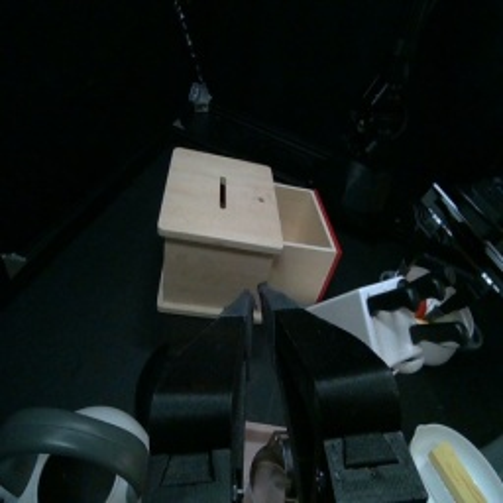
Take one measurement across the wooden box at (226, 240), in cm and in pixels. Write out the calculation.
Actual span ≈ 13.3 cm
Edges: (157, 226), (280, 251)
Span in pixels = √((280 − 157)² + (251 − 226)²) = 126 px
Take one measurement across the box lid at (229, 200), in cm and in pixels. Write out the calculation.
Actual span ≈ 13.2 cm
Edges: (165, 191), (275, 208)
Span in pixels = √((275 − 165)² + (208 − 191)²) = 111 px
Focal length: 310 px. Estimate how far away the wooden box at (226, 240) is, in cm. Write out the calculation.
Distance = focal length × actual span / span in pixels = 310 × 13.3 / 126 = 32.7 cm
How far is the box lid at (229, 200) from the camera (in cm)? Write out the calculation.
Distance = focal length × actual span / span in pixels = 310 × 13.2 / 111 = 36.9 cm
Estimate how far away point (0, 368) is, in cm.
32.2
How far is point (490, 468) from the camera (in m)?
0.340
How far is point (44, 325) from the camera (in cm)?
36.0
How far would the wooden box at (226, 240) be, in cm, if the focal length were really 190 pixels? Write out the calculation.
Distance = focal length × actual span / span in pixels = 190 × 13.3 / 126 = 20.1 cm
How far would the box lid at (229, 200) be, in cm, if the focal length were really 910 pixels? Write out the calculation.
Distance = focal length × actual span / span in pixels = 910 × 13.2 / 111 = 108.2 cm
